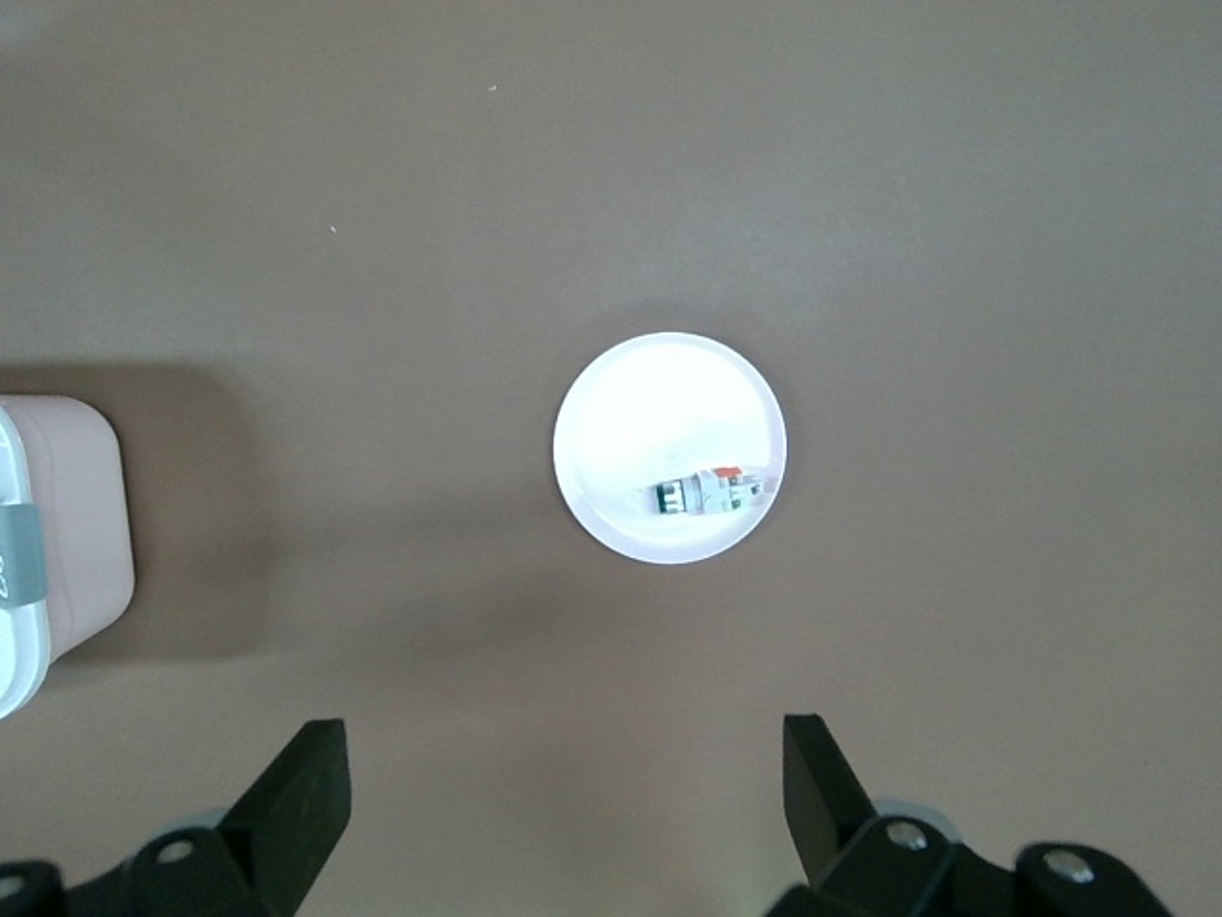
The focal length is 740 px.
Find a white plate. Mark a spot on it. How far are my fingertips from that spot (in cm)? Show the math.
Where the fingertips would meet: at (566, 730), depth ≈ 16.4 cm
White plate: at (669, 405), depth ≈ 59.3 cm
Forward = object depth - fingertip depth = 59.3 - 16.4 = 42.9 cm
Right of the fingertips ≈ 5.4 cm
Down from the fingertips ≈ -10.4 cm
Total distance = √(forward² + right² + down²) = √(42.9² + 5.4² + (-10.4)²) = 44.5 cm
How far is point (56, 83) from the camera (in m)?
0.575
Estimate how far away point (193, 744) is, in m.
0.644
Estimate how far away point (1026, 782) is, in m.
0.635
